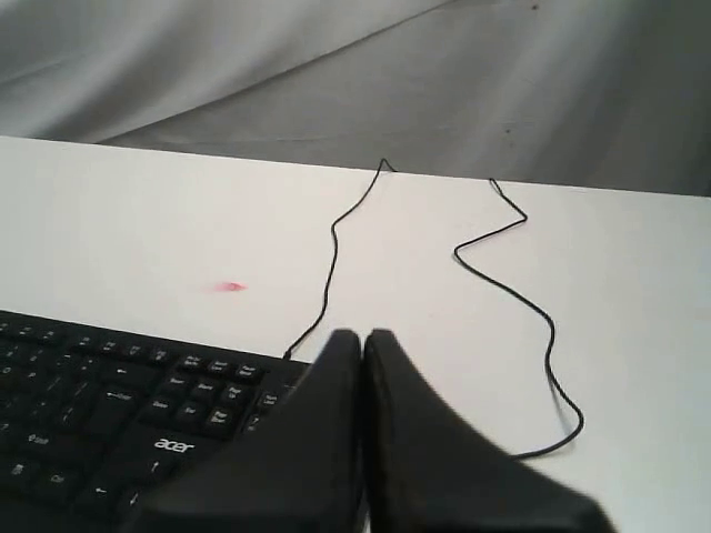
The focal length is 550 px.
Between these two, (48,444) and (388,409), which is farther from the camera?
(48,444)

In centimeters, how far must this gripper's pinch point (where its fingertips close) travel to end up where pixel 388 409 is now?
4.0

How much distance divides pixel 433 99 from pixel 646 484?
956mm

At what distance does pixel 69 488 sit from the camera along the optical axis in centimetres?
27.7

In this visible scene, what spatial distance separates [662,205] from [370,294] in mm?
374

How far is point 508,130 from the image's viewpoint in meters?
1.16

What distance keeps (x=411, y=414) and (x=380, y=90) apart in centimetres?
114.9

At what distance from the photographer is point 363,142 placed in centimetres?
124.1

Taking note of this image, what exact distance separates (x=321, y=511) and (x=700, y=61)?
1.22m

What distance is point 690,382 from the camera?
379mm

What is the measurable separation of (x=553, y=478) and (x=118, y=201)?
1.683 ft

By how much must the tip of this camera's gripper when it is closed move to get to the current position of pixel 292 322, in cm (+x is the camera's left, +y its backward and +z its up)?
(5.1, -31.0, -2.8)

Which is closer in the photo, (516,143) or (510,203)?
(510,203)

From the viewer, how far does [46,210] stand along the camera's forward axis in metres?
0.59

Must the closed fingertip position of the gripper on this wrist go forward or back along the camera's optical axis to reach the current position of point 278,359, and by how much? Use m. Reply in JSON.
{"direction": "forward", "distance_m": 0.236}

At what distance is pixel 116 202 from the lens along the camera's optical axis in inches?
24.02

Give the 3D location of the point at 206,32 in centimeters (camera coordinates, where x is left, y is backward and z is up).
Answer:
(31.8, -117.7, 45.1)

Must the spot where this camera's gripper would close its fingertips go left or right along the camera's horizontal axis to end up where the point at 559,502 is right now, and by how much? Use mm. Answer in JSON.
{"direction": "right", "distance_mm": 19}

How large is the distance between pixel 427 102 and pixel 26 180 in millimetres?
778

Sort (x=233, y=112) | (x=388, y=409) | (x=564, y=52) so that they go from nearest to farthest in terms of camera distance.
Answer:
(x=388, y=409)
(x=564, y=52)
(x=233, y=112)

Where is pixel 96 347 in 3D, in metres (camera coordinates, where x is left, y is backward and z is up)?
(0.170, -0.363, -0.068)

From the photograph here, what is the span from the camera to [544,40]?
3.474 ft

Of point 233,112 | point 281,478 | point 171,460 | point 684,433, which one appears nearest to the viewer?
point 281,478

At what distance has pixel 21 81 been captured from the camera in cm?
130.8

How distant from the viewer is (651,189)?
3.805 ft

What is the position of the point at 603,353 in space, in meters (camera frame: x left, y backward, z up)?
(-0.182, -0.404, -0.081)

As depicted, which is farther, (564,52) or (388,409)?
(564,52)
